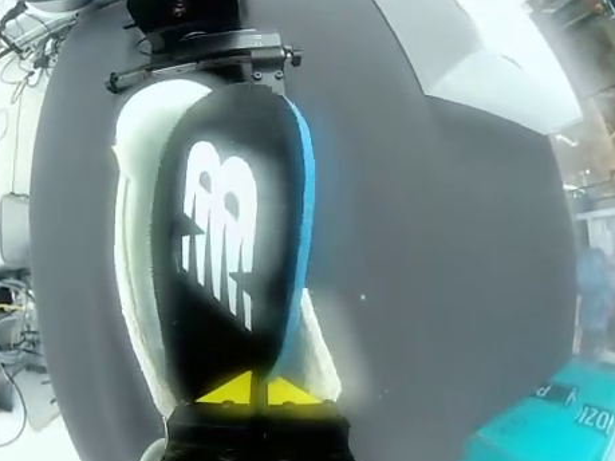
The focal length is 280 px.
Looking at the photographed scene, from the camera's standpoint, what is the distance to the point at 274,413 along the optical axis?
79mm

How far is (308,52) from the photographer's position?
0.766ft

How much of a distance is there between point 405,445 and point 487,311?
0.154 metres

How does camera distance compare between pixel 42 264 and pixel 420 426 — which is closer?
pixel 42 264

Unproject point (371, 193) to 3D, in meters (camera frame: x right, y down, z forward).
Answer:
(0.052, -0.030, 0.223)

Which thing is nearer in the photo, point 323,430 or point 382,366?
point 323,430

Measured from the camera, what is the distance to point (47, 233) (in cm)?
15.7

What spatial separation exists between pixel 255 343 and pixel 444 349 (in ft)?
0.655

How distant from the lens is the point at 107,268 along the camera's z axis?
6.58 inches

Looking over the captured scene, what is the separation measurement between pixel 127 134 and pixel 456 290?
10.45 inches

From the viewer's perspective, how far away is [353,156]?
0.224 meters

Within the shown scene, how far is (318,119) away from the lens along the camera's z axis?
0.222 metres

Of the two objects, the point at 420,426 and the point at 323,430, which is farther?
the point at 420,426

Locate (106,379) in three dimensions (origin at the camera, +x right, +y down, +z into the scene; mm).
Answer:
(-151, 111, 152)

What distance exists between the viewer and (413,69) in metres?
0.261

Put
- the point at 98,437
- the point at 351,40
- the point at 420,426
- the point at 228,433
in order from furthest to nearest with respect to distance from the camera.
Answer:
the point at 351,40
the point at 420,426
the point at 98,437
the point at 228,433

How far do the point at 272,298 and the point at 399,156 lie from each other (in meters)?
0.189

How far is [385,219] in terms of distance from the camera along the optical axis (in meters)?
0.222

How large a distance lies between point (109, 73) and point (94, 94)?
0.087 feet

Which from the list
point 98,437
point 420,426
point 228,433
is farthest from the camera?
point 420,426

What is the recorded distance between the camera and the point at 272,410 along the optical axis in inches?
3.15

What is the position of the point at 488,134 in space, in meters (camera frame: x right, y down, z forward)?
(0.221, -0.121, 0.277)

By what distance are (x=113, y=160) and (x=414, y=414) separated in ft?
1.112
